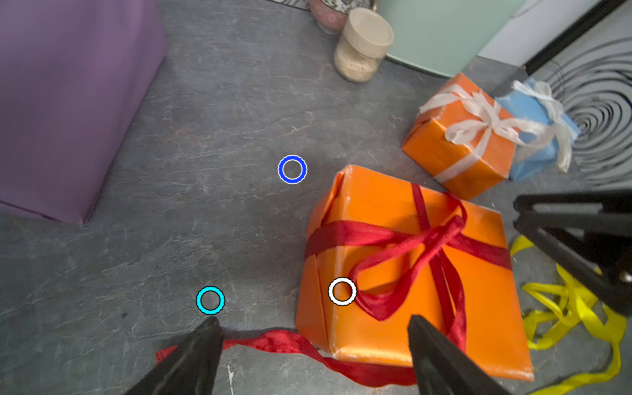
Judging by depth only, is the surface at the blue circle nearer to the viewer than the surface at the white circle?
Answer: nope
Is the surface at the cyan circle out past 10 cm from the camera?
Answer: yep
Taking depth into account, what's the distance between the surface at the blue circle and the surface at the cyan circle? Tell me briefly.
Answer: About 17.4 cm, straight-line.
